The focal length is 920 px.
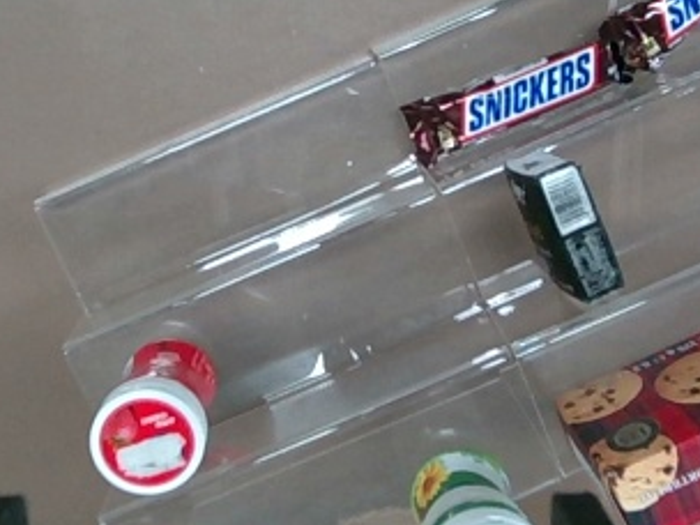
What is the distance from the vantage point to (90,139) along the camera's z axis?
56.0 centimetres

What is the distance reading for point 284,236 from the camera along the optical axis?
0.575 m

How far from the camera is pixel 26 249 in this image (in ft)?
1.883

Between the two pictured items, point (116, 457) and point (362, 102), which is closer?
point (116, 457)

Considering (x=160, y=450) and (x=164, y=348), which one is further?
(x=164, y=348)

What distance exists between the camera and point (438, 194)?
22.21 inches

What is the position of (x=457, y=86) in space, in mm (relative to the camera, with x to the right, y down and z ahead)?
(67, -110, 562)

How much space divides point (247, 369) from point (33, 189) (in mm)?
175

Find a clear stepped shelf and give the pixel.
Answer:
(300, 256)

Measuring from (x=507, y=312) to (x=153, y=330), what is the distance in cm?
22.3

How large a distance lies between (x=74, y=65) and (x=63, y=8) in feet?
0.115

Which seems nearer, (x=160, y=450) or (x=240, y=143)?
(x=160, y=450)

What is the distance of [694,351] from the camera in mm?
433

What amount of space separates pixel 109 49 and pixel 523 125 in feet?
0.842

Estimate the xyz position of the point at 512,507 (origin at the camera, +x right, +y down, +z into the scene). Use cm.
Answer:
(6.2, 9.3, 35.7)

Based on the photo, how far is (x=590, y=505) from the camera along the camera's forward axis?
13.3 centimetres

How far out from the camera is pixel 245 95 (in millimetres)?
559

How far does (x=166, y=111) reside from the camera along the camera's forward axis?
0.559 meters
